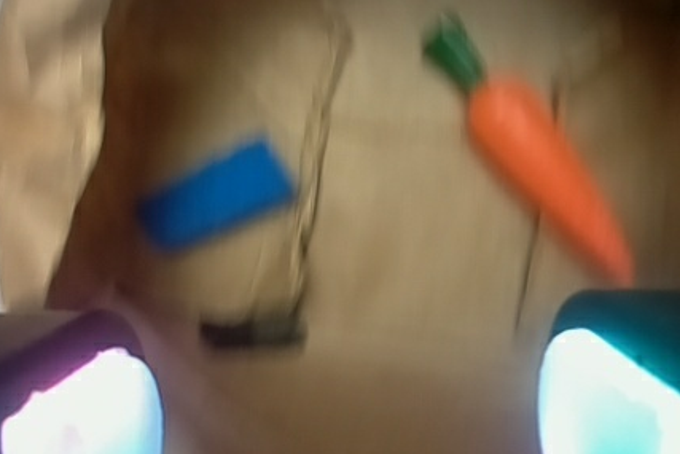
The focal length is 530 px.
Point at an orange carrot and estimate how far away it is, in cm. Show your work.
Location: (540, 168)
Opposite edges: (429, 29), (631, 275)
Size in pixels = √((631 − 429)² + (275 − 29)²) = 318 px
Actual size ≈ 13.7 cm
Distance from the camera = focal length × actual size / size in pixels = 530 × 13.7 / 318 = 22.8 cm
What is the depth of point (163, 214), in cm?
22.6
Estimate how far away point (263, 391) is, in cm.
24.2
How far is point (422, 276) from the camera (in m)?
0.24
